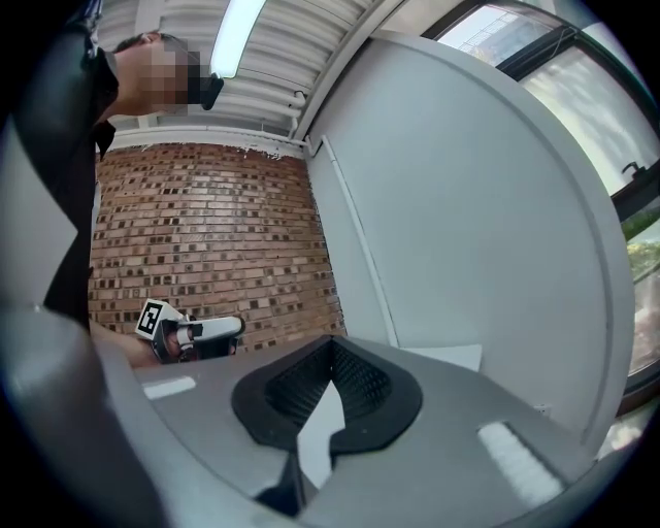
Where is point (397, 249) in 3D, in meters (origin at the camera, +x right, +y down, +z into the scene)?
(0.298, -0.052, 0.696)

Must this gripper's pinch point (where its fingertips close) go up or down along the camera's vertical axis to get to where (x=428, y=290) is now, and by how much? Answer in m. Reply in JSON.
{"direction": "down", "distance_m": 0.070}

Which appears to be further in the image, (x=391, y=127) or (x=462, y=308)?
(x=391, y=127)

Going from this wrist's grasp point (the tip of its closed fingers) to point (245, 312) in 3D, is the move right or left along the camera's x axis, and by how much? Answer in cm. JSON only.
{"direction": "left", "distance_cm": 47.1}

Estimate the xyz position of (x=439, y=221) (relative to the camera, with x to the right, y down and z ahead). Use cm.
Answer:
(40.8, -15.0, 52.4)

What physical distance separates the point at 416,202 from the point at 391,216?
0.456ft

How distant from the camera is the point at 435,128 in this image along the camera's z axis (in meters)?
0.466

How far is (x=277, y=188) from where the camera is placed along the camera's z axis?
1.157 metres

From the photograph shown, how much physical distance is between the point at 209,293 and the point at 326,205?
38.39 inches

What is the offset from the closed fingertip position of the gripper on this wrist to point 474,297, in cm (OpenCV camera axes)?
(49.6, 7.6, 31.7)

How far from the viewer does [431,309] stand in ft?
1.842

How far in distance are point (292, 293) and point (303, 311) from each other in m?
0.136

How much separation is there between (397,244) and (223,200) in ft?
3.647

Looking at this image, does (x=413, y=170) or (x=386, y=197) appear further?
(x=386, y=197)

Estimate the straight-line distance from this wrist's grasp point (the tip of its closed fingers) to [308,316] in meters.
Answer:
0.902

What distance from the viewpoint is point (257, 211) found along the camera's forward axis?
1.000 m

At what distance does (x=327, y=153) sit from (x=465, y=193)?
1.088m

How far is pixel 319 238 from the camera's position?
1.196 meters

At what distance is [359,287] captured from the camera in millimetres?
917

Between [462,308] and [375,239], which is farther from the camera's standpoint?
[375,239]

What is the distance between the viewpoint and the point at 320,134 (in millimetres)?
1219

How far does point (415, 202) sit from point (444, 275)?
326 mm

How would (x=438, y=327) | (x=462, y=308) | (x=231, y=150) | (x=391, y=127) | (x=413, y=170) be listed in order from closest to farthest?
1. (x=462, y=308)
2. (x=438, y=327)
3. (x=413, y=170)
4. (x=391, y=127)
5. (x=231, y=150)

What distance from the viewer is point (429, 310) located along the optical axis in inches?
22.38

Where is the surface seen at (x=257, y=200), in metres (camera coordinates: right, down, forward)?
(-0.552, -0.433, 1.027)

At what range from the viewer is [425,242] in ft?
1.905

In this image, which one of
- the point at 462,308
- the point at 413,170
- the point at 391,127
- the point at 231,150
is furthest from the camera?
the point at 231,150
